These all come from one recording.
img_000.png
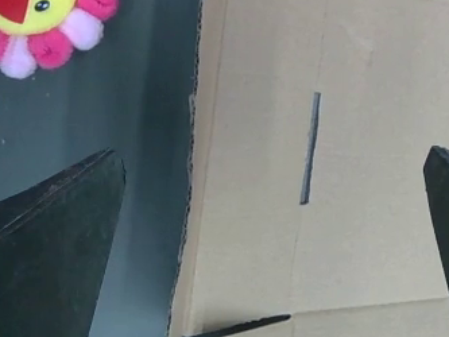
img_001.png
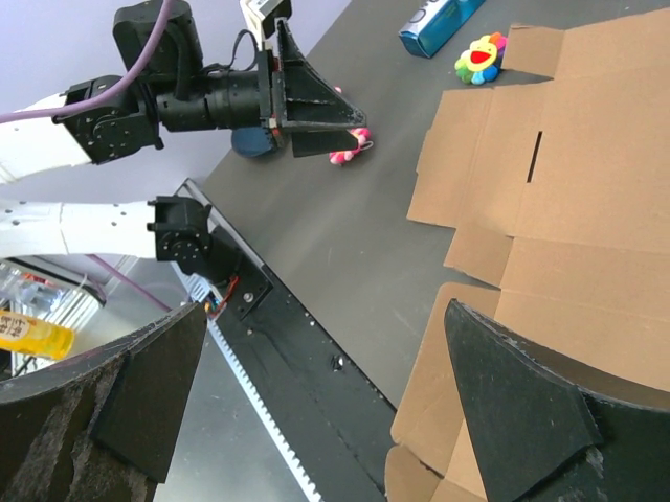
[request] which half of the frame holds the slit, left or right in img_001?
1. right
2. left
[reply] 1
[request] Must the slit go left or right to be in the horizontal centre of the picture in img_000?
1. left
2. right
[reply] 1
